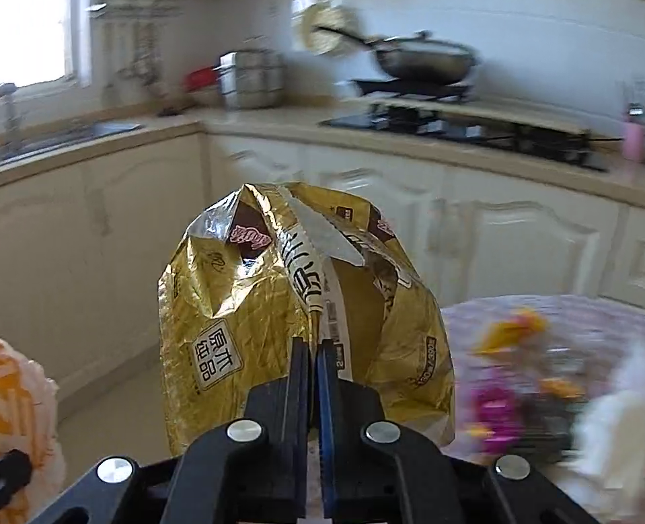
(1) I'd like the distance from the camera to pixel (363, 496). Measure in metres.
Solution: ~0.066 m
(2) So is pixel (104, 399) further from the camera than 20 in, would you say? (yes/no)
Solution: yes
